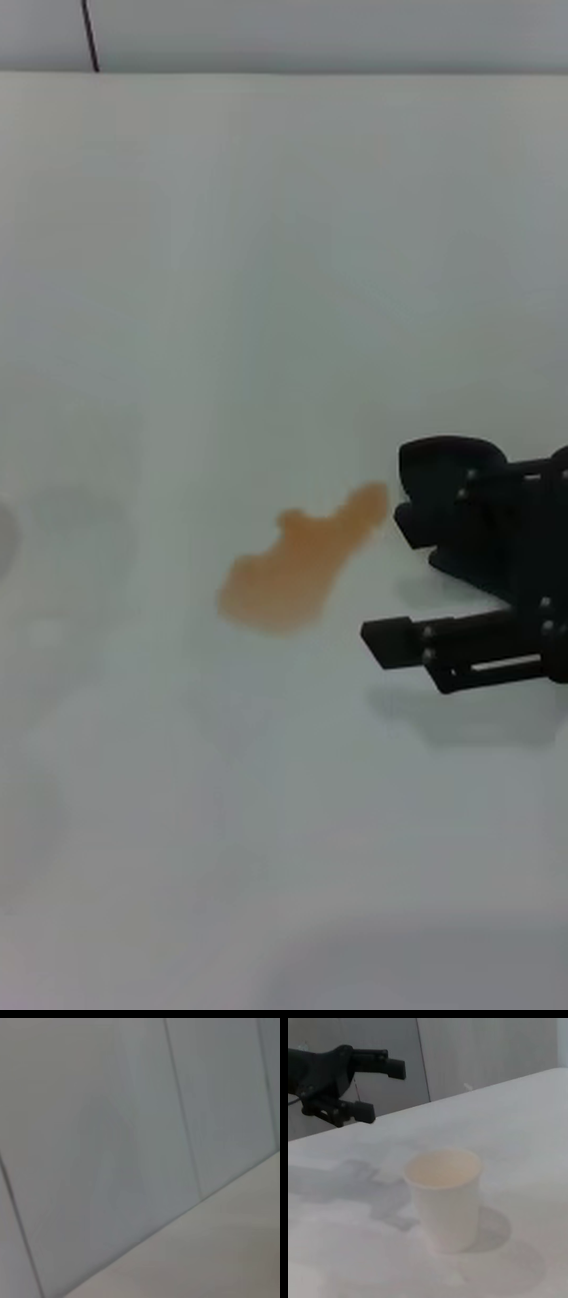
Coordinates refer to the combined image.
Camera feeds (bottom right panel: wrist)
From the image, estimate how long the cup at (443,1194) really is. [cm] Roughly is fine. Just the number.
10

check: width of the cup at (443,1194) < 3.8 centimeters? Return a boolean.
false

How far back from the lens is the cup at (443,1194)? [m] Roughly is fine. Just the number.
0.36

